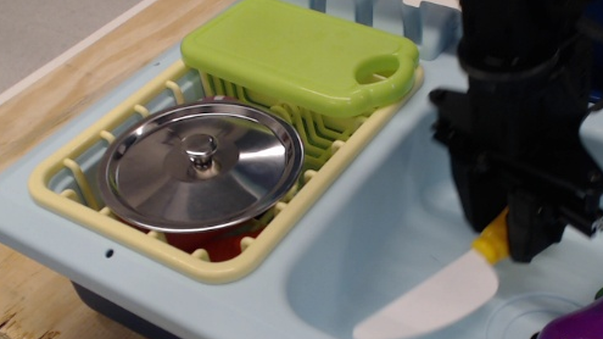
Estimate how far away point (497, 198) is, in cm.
37.5
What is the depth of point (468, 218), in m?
0.377
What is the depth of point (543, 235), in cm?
35.5
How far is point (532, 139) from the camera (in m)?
0.316
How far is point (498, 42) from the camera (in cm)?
28.4
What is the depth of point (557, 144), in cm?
31.7
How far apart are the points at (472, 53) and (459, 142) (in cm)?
6.3
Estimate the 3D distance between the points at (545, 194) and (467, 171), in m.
0.043
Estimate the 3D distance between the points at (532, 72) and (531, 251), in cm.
9.4
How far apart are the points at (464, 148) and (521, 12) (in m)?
0.089
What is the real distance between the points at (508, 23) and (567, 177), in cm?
6.8
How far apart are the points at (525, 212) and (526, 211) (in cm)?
0.1
